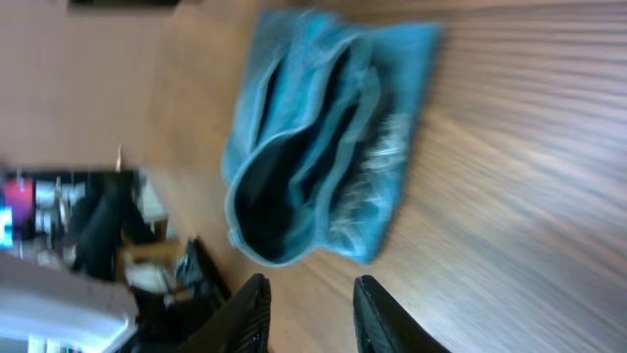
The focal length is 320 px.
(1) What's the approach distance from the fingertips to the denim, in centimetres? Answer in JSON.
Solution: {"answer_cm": 18.6}
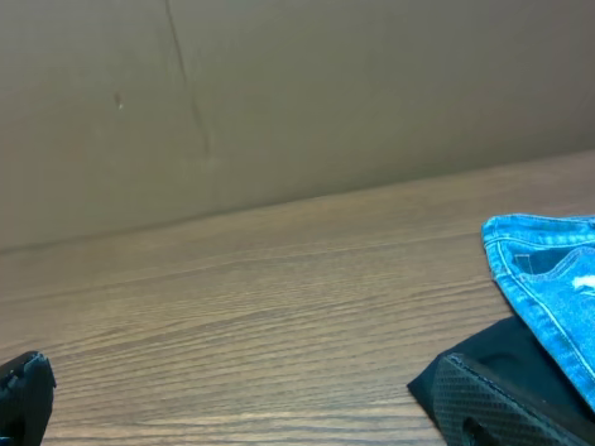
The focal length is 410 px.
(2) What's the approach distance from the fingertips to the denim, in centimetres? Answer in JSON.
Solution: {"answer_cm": 21.7}
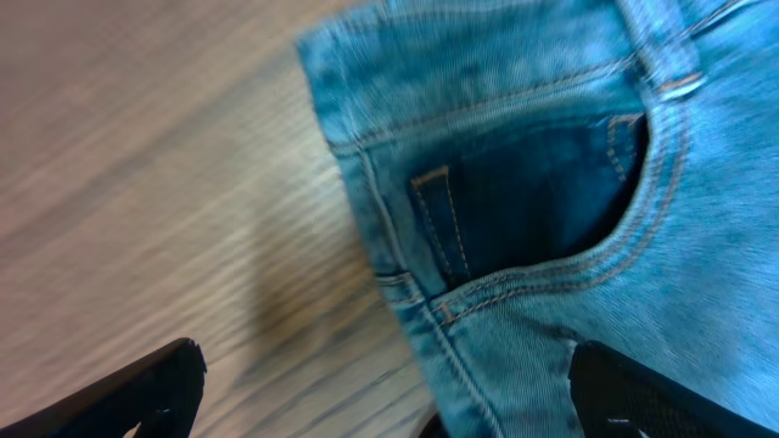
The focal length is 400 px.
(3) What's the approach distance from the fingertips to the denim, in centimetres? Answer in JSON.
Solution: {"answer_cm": 6.1}
